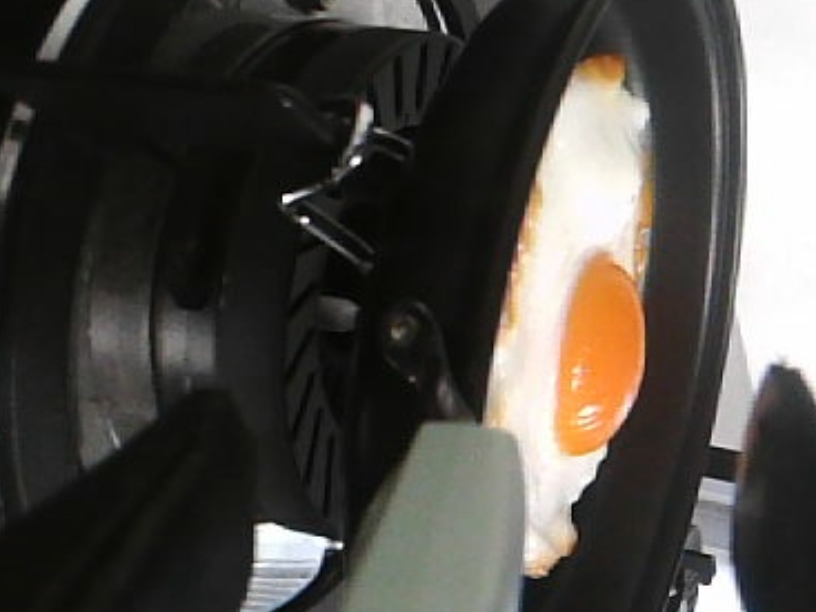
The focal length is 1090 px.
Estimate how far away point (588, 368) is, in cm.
23.0
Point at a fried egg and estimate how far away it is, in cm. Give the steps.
Pixel: (579, 310)
Opposite edges: (546, 572), (597, 58)
Size in pixels = √((597 - 546)² + (572 - 58)²) = 517 px
Real size ≈ 11.2 cm
Depth = focal length · real size / size in pixels = 1090 · 11.2 / 517 = 23.6 cm
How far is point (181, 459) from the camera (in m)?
0.095
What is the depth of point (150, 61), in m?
0.184
